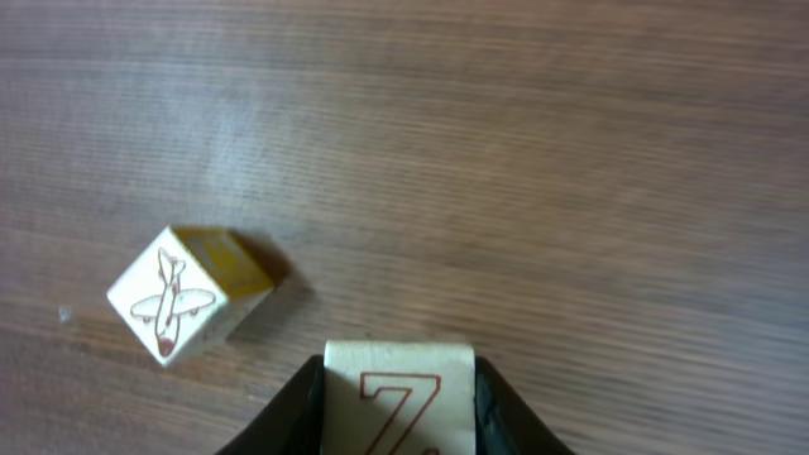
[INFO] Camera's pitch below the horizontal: 81°
